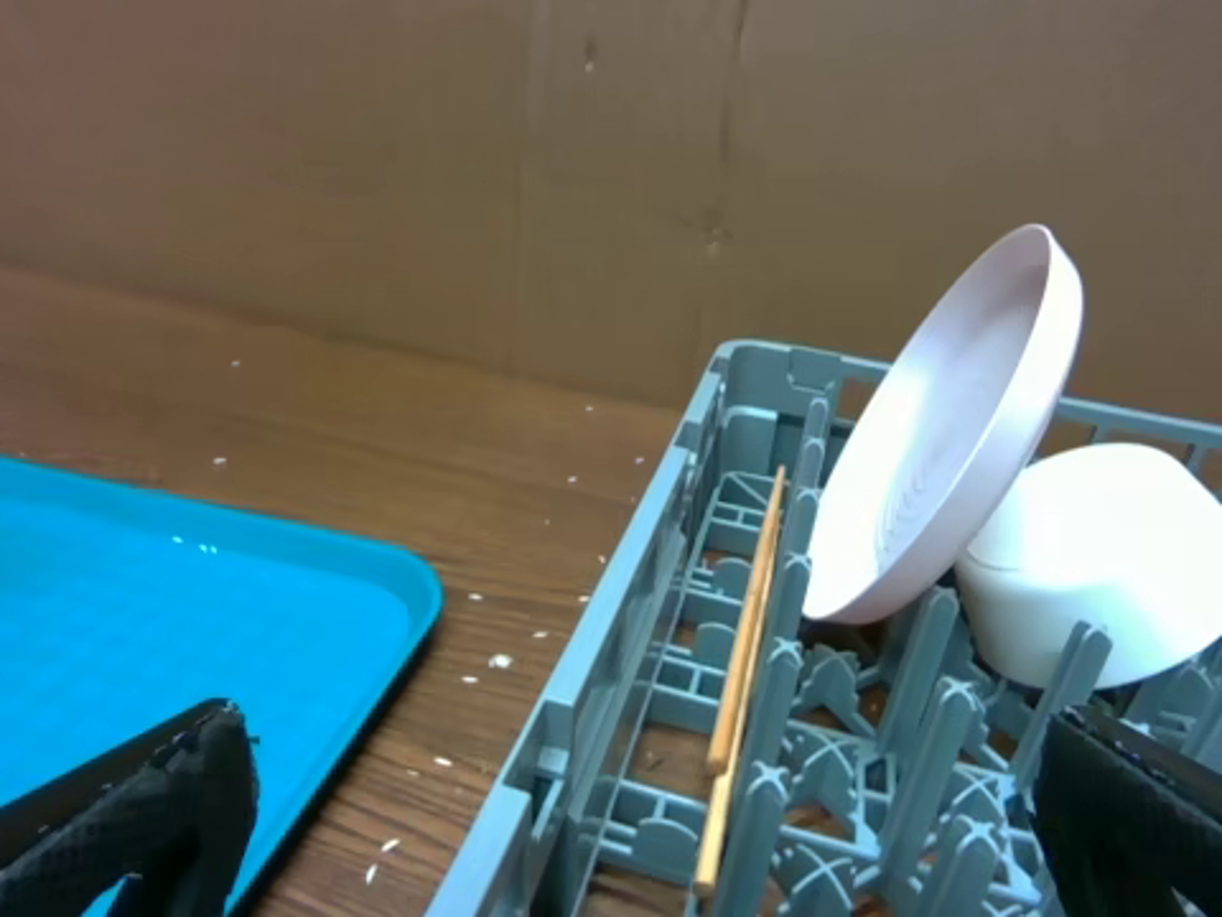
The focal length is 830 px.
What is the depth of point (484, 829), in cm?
17.9
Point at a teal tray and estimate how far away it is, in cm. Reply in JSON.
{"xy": [67, 602], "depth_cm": 37.3}
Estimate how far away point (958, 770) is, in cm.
30.5
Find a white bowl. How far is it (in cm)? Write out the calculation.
Position in the image: (1113, 548)
Endpoints: (1002, 673), (1197, 479)
Apparent span = √((1197 - 1002)² + (673 - 479)²) = 275 px
Real span ≈ 11.0 cm
Distance from the camera = focal length × real span / apparent span = 830 × 11.0 / 275 = 33.2 cm
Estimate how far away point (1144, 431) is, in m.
0.45
